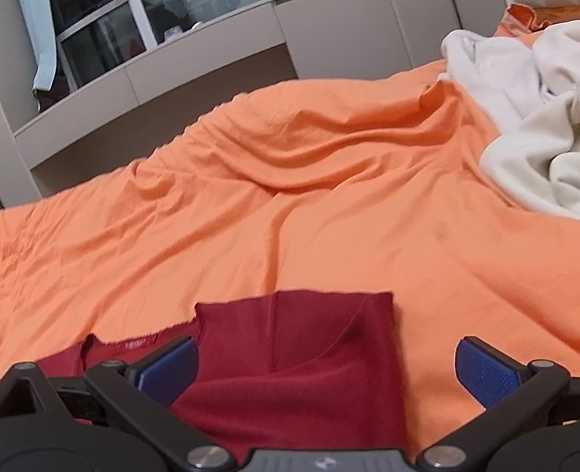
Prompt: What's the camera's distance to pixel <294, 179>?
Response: 66.3 cm

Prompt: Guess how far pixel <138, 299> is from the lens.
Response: 51.5 cm

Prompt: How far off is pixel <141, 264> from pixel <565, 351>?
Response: 56.7 cm

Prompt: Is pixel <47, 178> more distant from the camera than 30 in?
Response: yes

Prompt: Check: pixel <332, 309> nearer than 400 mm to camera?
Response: yes

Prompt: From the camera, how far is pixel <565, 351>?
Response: 19.0 cm

